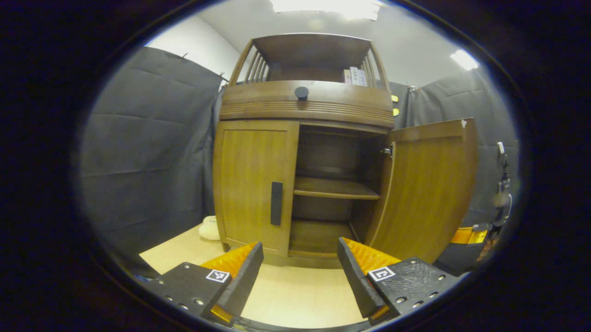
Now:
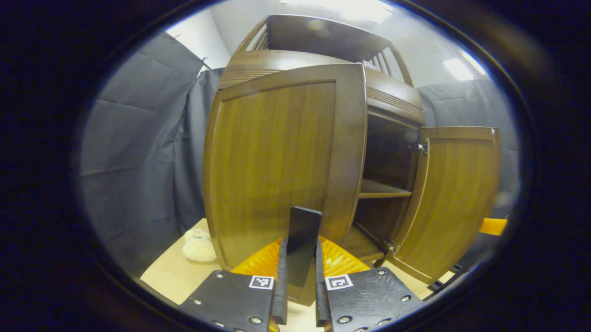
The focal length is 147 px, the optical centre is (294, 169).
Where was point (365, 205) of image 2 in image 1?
[355, 206]
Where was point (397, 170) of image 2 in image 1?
[374, 174]
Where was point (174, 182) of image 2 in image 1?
[203, 181]
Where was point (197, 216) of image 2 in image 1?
hidden
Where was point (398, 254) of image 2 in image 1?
hidden
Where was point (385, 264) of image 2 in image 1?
hidden
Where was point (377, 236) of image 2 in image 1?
[358, 236]
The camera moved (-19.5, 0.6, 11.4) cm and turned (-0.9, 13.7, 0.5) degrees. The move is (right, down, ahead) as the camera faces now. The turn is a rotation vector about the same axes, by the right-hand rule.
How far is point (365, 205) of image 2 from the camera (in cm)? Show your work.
In image 1: (355, 206)
Lens distortion: too large to triangulate
Depth ≈ 62.6 cm
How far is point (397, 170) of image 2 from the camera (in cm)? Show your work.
In image 1: (374, 174)
Lens distortion: too large to triangulate
Depth ≈ 43.5 cm
